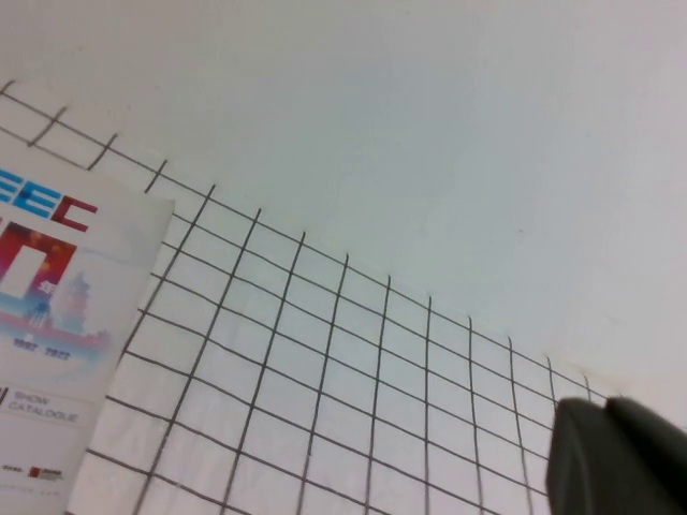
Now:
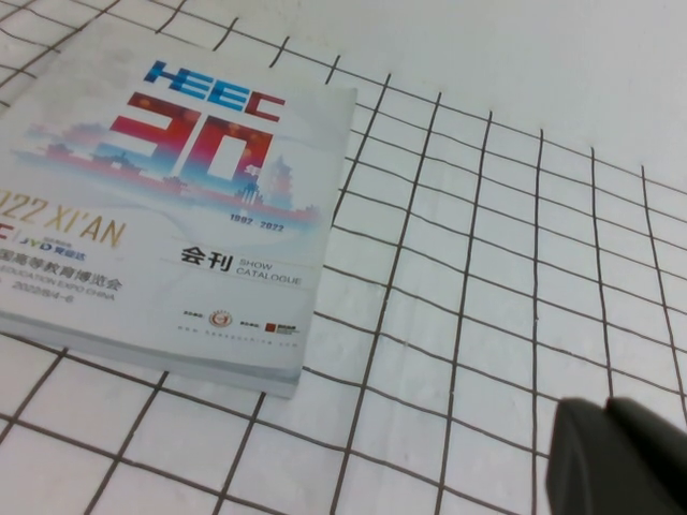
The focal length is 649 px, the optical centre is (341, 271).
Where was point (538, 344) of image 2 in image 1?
[307, 482]
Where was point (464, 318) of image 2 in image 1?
[241, 454]
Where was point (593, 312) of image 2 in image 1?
[363, 449]
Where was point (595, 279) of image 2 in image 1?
[369, 412]
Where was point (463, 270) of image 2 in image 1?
[249, 403]
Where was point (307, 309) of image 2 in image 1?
[78, 450]
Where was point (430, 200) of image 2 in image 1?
[231, 325]
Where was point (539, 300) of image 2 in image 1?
[317, 436]
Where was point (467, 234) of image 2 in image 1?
[260, 363]
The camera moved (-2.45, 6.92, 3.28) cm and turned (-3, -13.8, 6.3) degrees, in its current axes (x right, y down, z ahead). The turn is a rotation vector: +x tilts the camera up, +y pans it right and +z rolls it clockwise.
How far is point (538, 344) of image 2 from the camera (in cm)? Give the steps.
Same point in image 1: (307, 482)
Lens distortion: small
With the camera's turn undone = (307, 482) rotated by (3, 13.8, -6.3) degrees = (486, 443)
Disparity in y = 443 - 344 = 99 px
Pixels from centre = 443 - 271 = 172 px
Depth = (focal length × move down - pixels from centre × move ahead) / disparity = (649 × 6.92 - 172 × 3.28) / 99 = (4491.08 - 564.16) / 99 = 3926.92 / 99 = 39.7 cm
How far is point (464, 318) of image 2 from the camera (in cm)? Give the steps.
Same point in image 1: (241, 454)
Lens distortion: small
With the camera's turn undone = (241, 454) rotated by (3, 13.8, -6.3) degrees = (417, 418)
Disparity in y = 418 - 318 = 100 px
Pixels from centre = 418 - 271 = 147 px
Depth = (focal length × move down - pixels from centre × move ahead) / disparity = (649 × 6.92 - 147 × 3.28) / 100 = (4491.08 - 482.16) / 100 = 4008.92 / 100 = 40.1 cm
